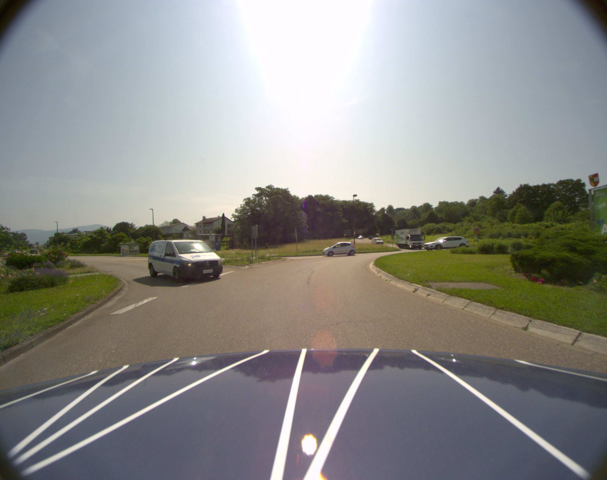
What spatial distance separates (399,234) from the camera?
134 feet

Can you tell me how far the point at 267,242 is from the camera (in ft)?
221

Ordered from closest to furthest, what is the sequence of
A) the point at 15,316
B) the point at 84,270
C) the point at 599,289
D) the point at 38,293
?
the point at 599,289, the point at 15,316, the point at 38,293, the point at 84,270

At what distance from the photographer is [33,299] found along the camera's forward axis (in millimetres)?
6710

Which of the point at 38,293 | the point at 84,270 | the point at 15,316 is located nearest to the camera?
the point at 15,316

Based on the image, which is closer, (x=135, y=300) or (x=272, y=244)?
(x=135, y=300)

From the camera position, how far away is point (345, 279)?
8.68 m

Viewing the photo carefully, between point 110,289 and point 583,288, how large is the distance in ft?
47.7

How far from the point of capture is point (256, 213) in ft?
225

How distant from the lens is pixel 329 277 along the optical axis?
9341 mm

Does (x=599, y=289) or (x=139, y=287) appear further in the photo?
(x=139, y=287)

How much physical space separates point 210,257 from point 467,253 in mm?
15555

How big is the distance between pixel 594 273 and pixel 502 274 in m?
2.40

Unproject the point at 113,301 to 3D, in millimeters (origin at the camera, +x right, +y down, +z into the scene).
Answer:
(-6193, 1895, 6912)

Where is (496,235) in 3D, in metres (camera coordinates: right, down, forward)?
(41.57, -1.41, 46.17)

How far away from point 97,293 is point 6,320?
7.85 ft

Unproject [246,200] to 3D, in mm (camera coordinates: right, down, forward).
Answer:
(-19061, -13625, 70005)

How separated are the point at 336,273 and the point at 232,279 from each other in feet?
16.2

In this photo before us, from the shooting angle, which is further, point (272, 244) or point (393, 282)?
point (272, 244)

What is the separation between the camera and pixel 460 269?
880 cm

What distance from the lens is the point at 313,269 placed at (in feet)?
43.2

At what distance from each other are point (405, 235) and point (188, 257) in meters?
36.4

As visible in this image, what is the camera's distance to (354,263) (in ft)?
48.1
